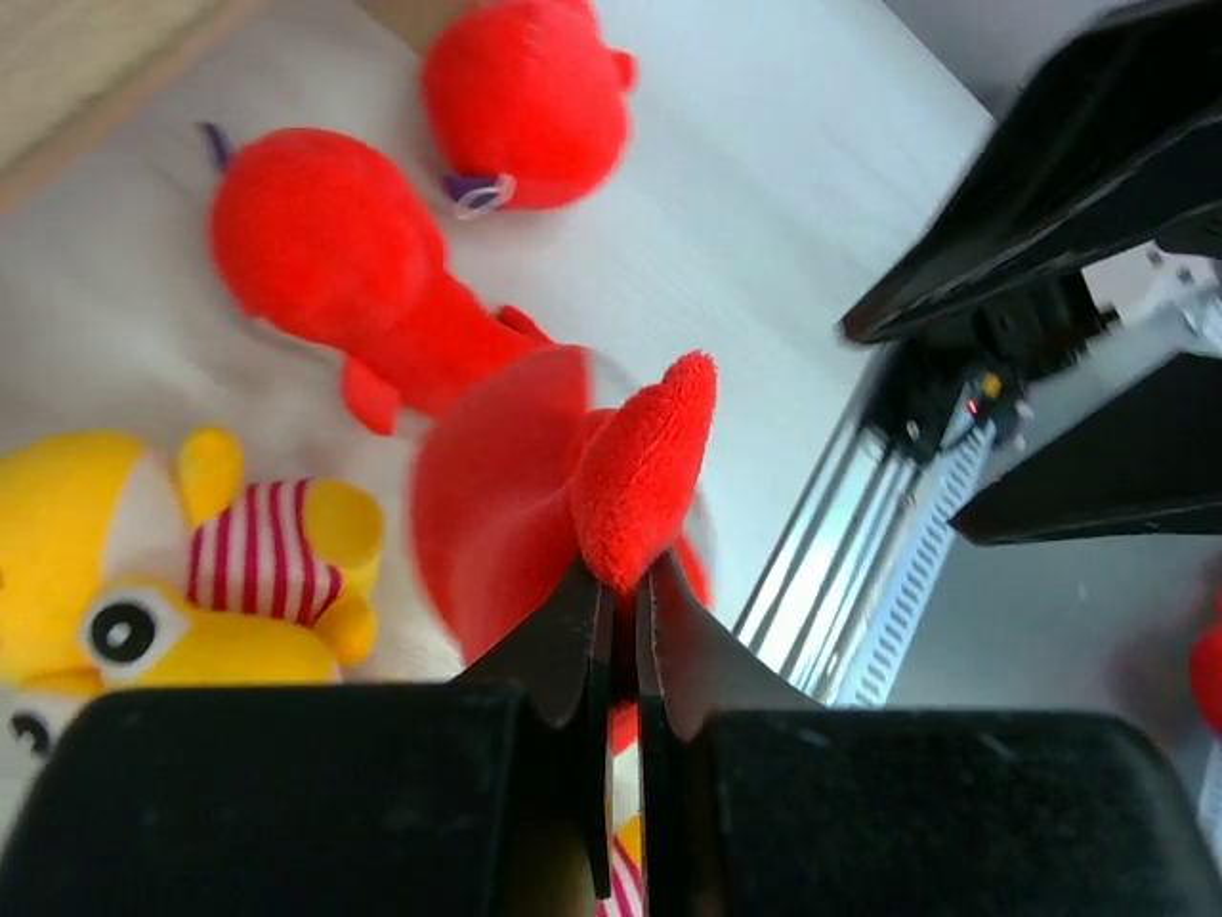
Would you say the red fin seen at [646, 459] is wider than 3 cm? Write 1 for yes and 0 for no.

0

